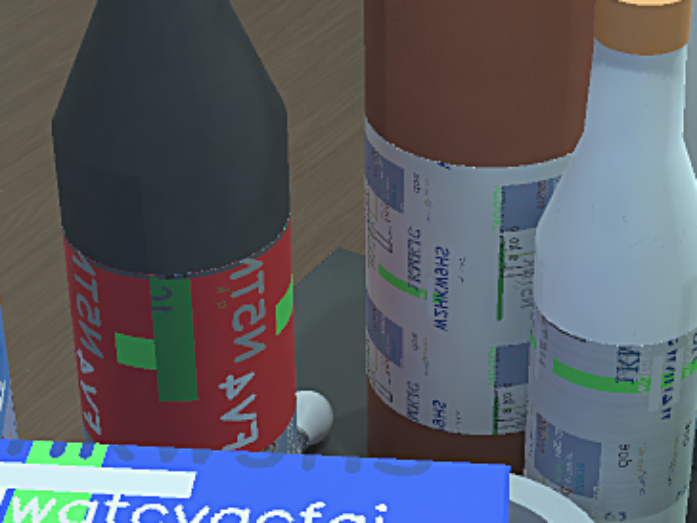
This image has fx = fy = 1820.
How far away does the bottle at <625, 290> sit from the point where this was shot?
about 0.589 m

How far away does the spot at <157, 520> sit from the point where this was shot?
about 0.267 m

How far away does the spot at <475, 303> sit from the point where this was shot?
about 0.651 m

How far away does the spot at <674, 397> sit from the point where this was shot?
about 0.619 m

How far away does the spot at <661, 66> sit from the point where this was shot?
about 0.563 m

